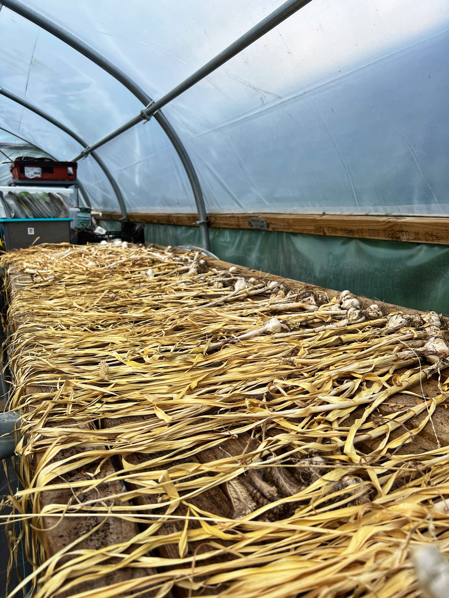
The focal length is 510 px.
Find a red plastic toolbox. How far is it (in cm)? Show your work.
Location: (42, 169)
Edges: (9, 167), (76, 172)
Size in pixels = sqrt((76 - 9)^2 + (172 - 167)^2) = 67 px
True size ≈ 43.0 cm
Distance from the camera = focal length * true size / size in pixels = 510 * 43.0 / 67 = 327.3 cm
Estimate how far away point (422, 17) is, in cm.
165.5
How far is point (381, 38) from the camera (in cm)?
176.2
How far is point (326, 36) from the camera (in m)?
1.87
